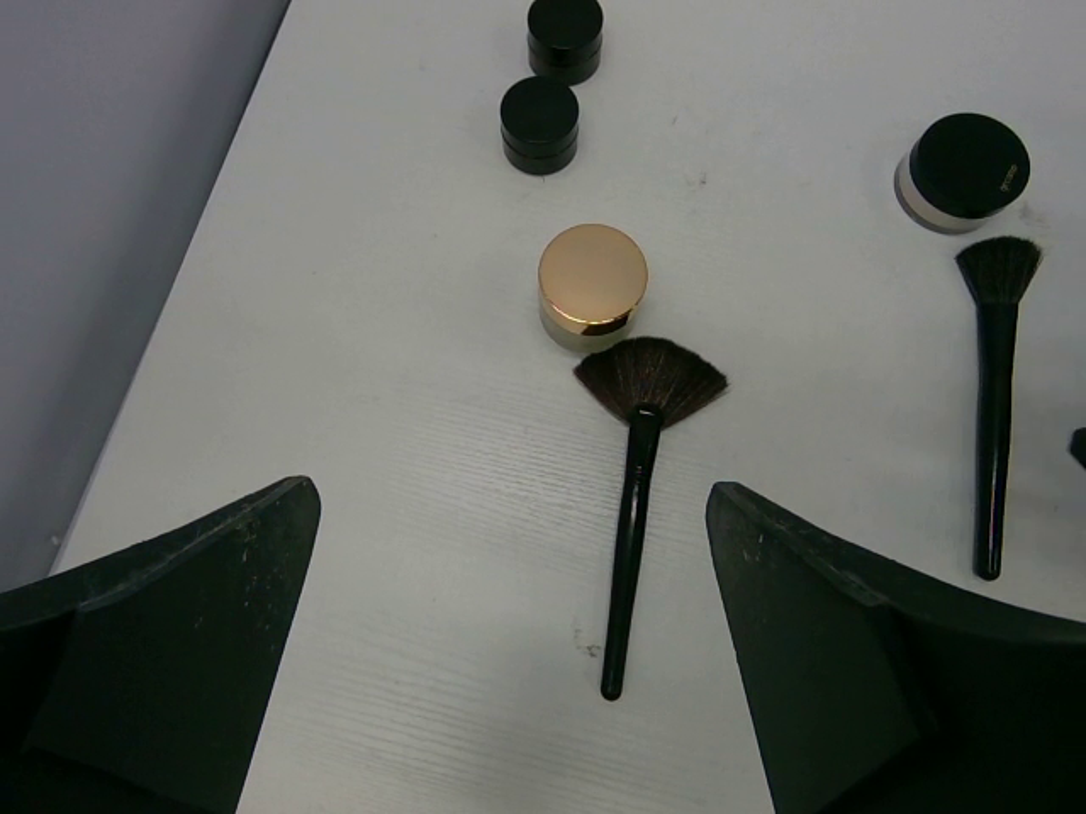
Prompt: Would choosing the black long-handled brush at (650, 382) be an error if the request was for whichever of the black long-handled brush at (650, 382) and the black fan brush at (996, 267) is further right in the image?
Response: Yes

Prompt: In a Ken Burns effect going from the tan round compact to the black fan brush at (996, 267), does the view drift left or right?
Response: Right

